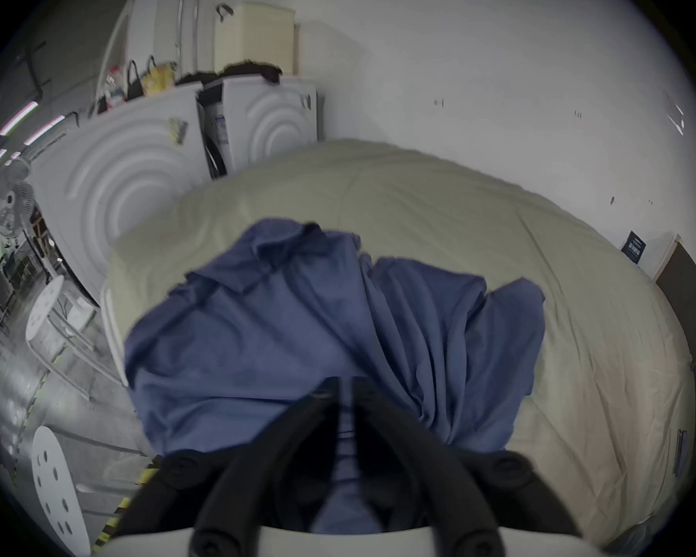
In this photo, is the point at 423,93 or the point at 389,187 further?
the point at 423,93

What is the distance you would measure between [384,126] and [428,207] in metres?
0.827

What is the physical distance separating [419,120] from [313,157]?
62.9 cm

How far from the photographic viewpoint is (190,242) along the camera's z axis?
0.301m

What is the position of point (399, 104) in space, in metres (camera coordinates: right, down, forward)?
(0.247, -0.842, 0.836)

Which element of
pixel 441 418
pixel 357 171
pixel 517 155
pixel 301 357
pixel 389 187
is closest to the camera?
pixel 441 418

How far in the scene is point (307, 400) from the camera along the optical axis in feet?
0.273

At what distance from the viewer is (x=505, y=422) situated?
0.400 feet

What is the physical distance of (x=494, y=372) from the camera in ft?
0.508

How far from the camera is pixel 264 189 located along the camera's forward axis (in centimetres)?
43.8

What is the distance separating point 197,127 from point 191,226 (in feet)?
1.536

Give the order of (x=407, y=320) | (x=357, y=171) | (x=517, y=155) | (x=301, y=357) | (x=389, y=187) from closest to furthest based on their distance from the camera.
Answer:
(x=301, y=357) < (x=407, y=320) < (x=389, y=187) < (x=357, y=171) < (x=517, y=155)

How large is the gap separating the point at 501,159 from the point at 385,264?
97.5cm

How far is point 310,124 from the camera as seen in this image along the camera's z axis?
37.89 inches

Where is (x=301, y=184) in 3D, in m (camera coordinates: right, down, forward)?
(-0.103, -0.208, 0.455)

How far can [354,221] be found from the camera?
352 mm

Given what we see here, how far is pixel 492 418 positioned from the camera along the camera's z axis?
0.127 metres

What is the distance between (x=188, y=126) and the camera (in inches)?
18.34

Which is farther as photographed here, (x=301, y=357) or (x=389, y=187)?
(x=389, y=187)

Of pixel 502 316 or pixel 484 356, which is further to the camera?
pixel 502 316

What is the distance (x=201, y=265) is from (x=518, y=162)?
119.0 cm

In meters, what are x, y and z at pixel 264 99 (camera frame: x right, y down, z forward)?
(-0.331, -0.716, 0.653)

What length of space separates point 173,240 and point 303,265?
0.903 ft
